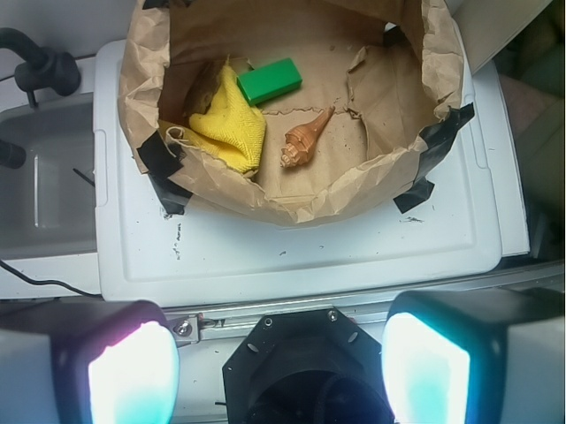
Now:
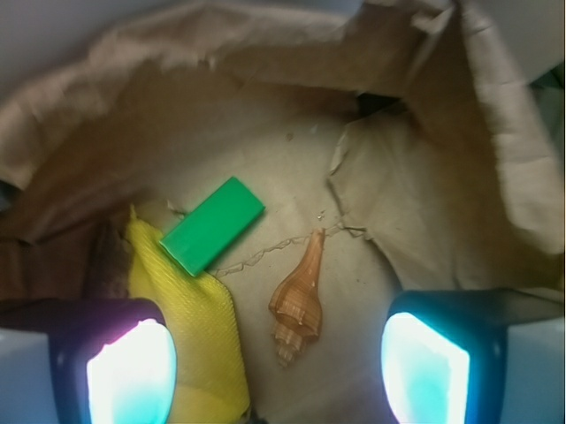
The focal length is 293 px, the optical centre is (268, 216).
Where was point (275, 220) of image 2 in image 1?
[306, 94]
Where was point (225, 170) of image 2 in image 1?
[285, 55]
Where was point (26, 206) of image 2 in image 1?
[179, 30]
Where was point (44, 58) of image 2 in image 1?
out of view
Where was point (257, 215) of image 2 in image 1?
[296, 83]
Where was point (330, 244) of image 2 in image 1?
[335, 118]
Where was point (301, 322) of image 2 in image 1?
[300, 139]
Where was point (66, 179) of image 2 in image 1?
[200, 27]
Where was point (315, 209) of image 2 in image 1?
[333, 95]
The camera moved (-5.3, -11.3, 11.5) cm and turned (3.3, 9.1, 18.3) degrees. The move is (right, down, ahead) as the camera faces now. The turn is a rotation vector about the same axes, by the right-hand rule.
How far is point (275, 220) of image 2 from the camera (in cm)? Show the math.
Match in image 1: (306, 94)
Lens distortion: small
Corrected for the turn = (306, 94) rotated by (-3.3, -9.1, -18.3) degrees = (223, 115)
Parallax in y = 115 - 220 = -105 px
Pixels from centre = 115 - 216 = -101 px
Depth = (focal length * move down - pixels from centre * move ahead) / parallax = (293 * (-11.3) - (-101) * 11.5) / (-105) = (-3310.9 - (-1161.5)) / (-105) = -2149.4 / (-105) = 20.5 cm
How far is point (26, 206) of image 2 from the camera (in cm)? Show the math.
Match in image 1: (179, 30)
Lens distortion: too large to triangulate
Estimated depth: about 13.5 cm
